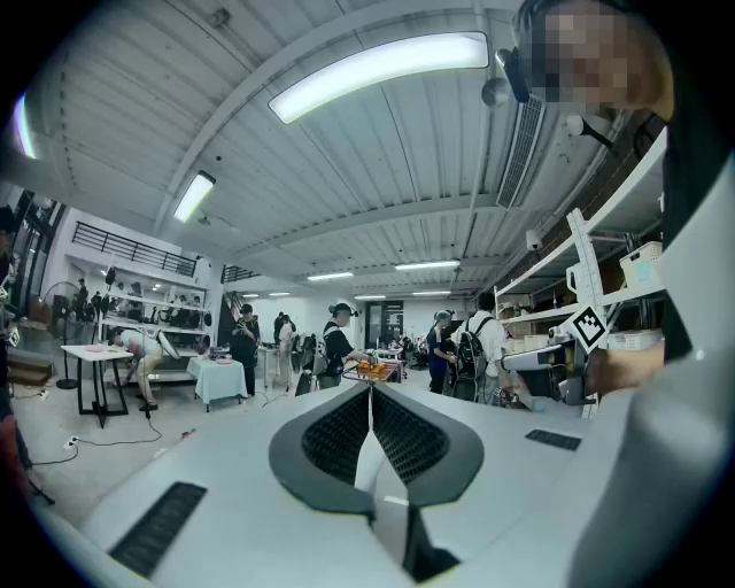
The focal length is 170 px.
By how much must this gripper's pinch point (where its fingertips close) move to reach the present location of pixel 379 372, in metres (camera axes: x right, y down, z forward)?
(0.126, 0.794, 1.646)

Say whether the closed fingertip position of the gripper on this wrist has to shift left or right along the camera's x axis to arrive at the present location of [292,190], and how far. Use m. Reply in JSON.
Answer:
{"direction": "left", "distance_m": 0.934}

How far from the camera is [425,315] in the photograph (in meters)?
4.601

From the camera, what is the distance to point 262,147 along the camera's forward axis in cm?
121.7

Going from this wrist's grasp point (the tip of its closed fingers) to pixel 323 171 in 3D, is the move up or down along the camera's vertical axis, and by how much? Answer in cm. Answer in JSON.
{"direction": "up", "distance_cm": 138.5}

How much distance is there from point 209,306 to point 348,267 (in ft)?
10.986

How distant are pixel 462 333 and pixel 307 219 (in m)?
2.649

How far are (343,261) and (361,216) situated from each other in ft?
6.287

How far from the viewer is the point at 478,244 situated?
2.953 metres

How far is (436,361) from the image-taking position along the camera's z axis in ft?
7.651

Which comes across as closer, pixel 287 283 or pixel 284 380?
pixel 284 380

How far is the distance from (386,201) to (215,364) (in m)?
3.200

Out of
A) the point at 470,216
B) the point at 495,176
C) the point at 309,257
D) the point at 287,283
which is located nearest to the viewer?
the point at 495,176

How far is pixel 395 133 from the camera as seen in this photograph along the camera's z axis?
46.06 inches

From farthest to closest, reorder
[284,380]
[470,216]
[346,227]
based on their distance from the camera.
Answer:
[284,380], [346,227], [470,216]

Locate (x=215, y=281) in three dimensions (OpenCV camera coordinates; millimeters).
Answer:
(-3393, -268, 3138)

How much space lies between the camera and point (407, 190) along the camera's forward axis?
73.53 inches

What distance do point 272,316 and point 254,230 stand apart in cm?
279.4

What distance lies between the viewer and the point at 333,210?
2310 millimetres

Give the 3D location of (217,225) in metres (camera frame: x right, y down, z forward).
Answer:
(-2.665, -1.221, 2.400)

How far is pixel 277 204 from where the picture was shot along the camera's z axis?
2110mm

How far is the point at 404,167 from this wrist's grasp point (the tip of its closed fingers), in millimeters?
2017

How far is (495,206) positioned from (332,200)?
6.717 ft

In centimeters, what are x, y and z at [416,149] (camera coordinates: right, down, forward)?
(46.3, -135.5, 131.4)

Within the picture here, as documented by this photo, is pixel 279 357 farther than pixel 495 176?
Yes

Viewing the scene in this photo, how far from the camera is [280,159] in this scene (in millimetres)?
1395

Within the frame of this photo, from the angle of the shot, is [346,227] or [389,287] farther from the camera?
[389,287]
